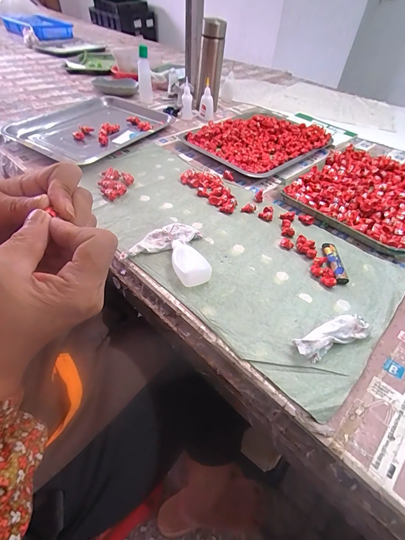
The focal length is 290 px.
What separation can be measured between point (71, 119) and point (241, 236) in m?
0.594

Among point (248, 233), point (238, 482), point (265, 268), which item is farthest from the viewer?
point (238, 482)

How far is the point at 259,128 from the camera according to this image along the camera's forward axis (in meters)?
0.751

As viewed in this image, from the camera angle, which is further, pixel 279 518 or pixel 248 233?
pixel 279 518

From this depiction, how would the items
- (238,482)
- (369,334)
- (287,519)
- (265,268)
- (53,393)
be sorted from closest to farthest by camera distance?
1. (53,393)
2. (369,334)
3. (265,268)
4. (238,482)
5. (287,519)

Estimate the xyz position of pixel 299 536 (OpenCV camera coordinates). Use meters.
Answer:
(0.259, 0.715, 0.780)

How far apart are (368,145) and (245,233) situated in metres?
0.548

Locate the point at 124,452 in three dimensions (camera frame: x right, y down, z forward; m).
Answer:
(-0.099, 0.232, 0.371)

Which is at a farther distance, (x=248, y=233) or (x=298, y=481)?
(x=298, y=481)

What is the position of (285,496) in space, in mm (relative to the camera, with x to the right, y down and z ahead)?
(242, 661, 846)

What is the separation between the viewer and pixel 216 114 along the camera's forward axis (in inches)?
35.07

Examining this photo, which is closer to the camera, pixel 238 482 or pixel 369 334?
pixel 369 334

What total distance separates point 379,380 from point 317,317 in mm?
93

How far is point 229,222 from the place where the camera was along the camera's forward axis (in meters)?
0.509

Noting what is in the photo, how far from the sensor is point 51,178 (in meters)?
0.241

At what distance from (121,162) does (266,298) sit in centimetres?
45.1

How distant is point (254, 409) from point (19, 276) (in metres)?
0.259

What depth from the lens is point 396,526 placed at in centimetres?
24.0

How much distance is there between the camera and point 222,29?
74.4cm

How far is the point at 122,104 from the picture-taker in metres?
0.823

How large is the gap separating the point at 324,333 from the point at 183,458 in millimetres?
735

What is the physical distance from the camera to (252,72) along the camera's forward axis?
129.5 cm

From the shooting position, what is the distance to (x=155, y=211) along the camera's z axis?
1.695 ft
